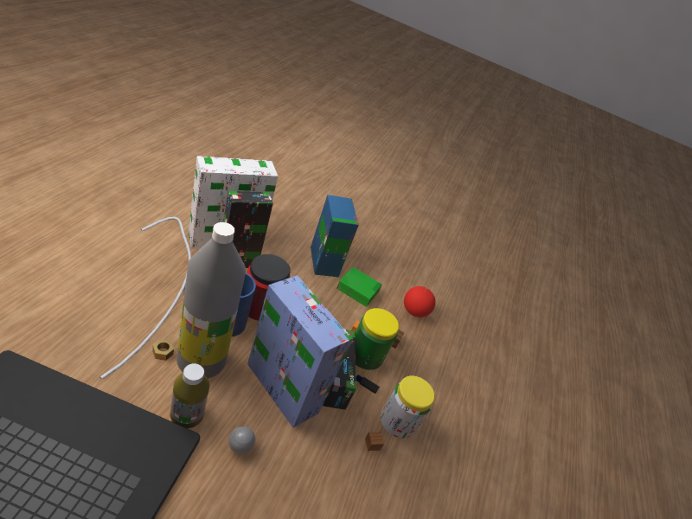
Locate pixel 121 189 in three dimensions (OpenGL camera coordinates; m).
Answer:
(-0.543, 0.170, -1.215)

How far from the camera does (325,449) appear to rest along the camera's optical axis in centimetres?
86.1

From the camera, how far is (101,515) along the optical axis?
0.681 meters

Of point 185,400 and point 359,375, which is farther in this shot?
point 359,375

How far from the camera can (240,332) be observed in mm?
991

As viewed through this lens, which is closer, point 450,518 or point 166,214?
point 450,518

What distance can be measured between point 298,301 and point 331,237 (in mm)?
335

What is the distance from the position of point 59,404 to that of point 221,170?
0.509 metres

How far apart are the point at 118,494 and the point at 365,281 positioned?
0.657 metres

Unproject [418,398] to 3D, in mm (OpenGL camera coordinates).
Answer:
(125, -240, -869)

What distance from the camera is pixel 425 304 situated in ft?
3.718

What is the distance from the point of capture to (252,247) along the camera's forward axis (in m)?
1.098

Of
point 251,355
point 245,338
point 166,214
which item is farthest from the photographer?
point 166,214

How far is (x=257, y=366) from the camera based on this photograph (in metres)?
0.915

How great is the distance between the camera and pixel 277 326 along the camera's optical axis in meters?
0.825

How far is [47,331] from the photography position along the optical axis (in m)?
0.876

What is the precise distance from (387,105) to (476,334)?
1.223 m
